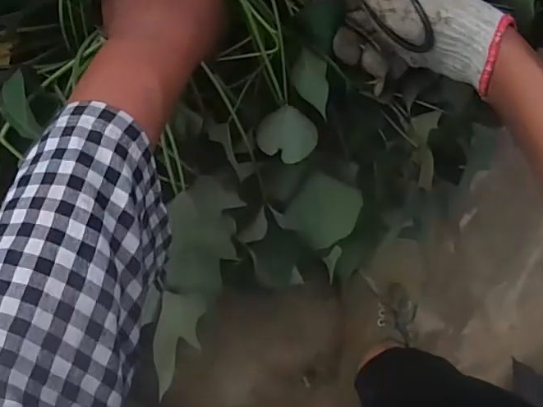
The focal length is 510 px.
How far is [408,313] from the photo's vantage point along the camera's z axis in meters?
0.523

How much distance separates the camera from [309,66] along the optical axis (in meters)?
0.390

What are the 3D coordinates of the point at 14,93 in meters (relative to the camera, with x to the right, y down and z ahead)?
(-0.154, -0.075, 0.281)

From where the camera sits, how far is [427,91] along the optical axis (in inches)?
15.96

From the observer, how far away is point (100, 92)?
26.3 centimetres

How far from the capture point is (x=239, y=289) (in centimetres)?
56.5

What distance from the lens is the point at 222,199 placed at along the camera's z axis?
0.401m

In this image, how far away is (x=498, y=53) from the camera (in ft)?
0.956

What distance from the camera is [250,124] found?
41.8cm

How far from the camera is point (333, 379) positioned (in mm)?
596
